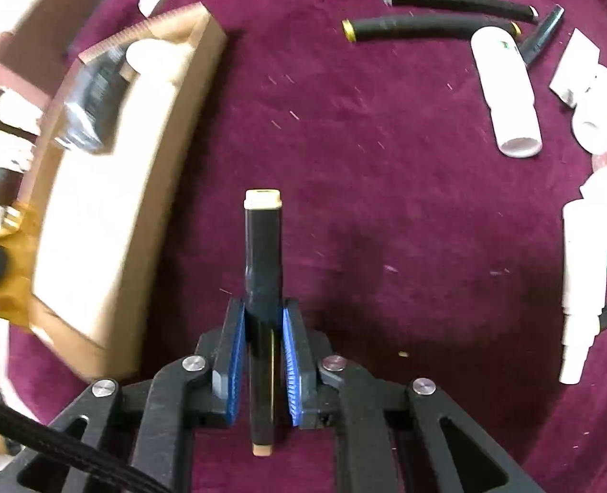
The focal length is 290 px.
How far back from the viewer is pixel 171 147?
181mm

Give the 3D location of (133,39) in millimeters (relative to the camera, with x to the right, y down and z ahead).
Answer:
(-161, -208, 200)

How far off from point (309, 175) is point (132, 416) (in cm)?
15.5

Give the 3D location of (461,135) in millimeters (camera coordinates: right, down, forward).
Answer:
(100, -66, 153)

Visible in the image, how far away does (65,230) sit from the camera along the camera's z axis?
0.762 feet

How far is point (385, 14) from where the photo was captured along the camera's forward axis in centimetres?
17.6

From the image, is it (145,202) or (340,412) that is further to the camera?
(145,202)

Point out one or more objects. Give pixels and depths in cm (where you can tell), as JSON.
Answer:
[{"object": "black marker", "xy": [263, 250], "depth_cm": 10.5}, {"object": "maroon table", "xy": [372, 188], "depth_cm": 16.5}, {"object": "tray", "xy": [133, 188]}]

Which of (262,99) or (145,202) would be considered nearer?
(145,202)

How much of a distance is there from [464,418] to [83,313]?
0.29 metres

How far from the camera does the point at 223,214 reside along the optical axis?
18.8 centimetres

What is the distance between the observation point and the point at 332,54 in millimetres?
183

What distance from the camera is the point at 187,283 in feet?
0.62

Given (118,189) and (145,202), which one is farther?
(118,189)

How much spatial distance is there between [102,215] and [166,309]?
0.11m

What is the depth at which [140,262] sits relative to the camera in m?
0.17

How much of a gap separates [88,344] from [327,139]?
26.1 cm

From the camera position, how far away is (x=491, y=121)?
0.15 m
